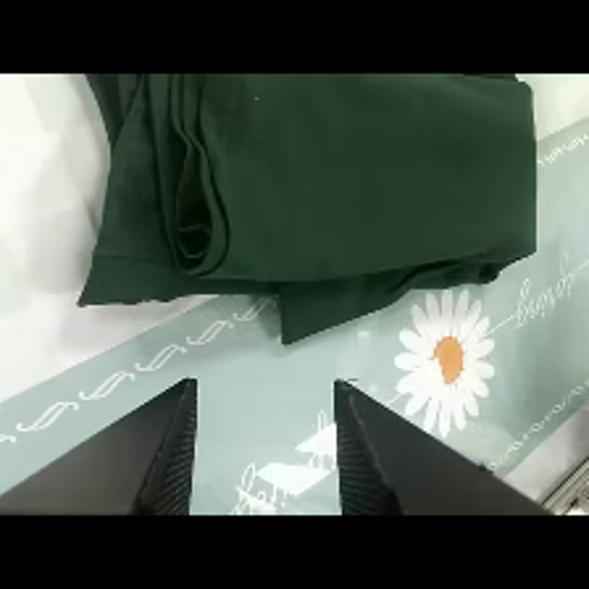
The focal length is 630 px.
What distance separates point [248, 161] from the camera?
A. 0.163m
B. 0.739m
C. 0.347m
C. 0.347m
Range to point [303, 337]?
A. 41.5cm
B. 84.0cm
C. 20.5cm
A. 41.5cm
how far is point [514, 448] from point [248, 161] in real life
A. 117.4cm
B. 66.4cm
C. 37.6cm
C. 37.6cm
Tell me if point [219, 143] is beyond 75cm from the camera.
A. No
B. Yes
A. No
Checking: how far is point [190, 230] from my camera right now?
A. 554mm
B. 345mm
B. 345mm
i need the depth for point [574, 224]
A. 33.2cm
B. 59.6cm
B. 59.6cm
